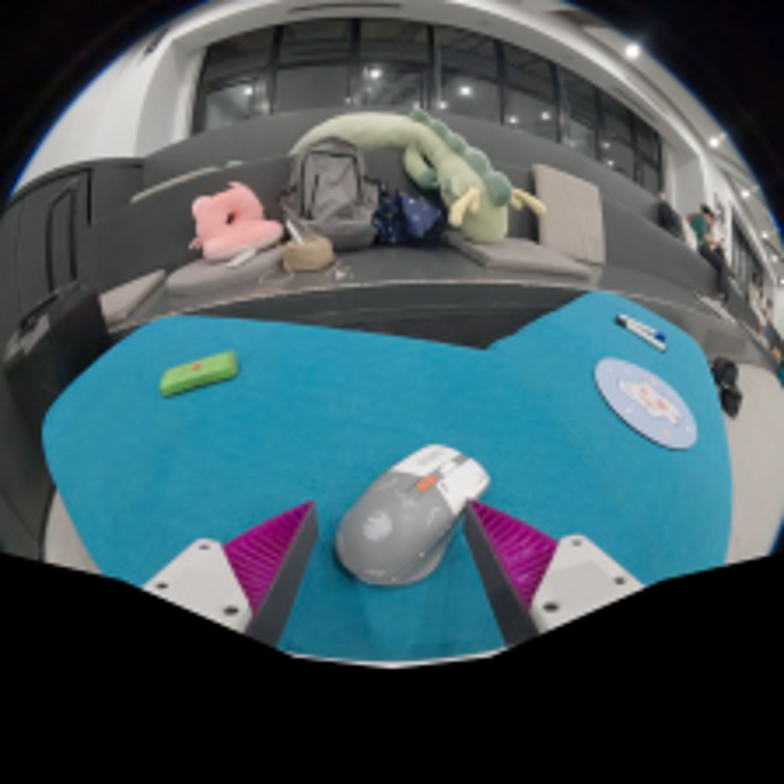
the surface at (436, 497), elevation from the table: 5.7 cm.
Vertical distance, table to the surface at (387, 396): 0.0 cm.
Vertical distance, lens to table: 19.9 cm.
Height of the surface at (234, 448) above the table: 0.0 cm.
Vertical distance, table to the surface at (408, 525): 5.5 cm.
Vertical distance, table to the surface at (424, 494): 5.9 cm.
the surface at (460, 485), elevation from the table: 5.2 cm.
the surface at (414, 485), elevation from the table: 5.9 cm.
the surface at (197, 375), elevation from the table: 2.0 cm.
